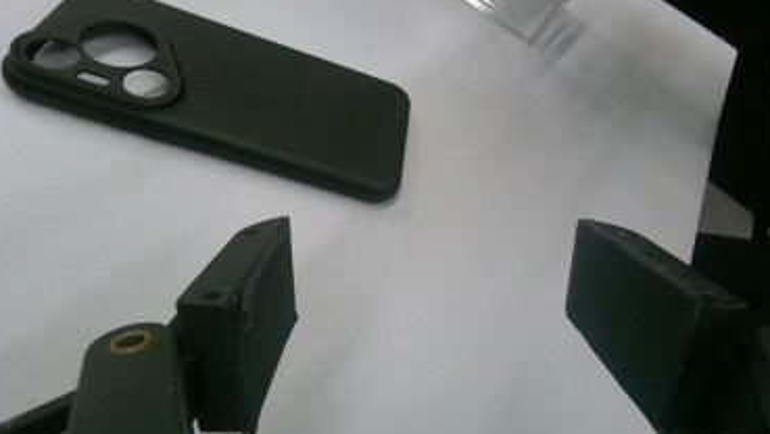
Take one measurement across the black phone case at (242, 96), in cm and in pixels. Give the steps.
True span ≈ 16.0 cm
Opposite edges: (30, 31), (403, 146)
Apparent span = √((403 − 30)² + (146 − 31)²) = 390 px
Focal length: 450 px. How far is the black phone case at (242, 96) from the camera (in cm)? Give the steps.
Depth = focal length × true span ÷ apparent span = 450 × 16.0 ÷ 390 = 18.5 cm
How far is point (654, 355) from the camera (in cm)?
7.9
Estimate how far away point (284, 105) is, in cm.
20.5
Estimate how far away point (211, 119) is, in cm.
18.8
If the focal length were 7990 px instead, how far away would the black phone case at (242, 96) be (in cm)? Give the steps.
Depth = focal length × true span ÷ apparent span = 7990 × 16.0 ÷ 390 = 327.8 cm
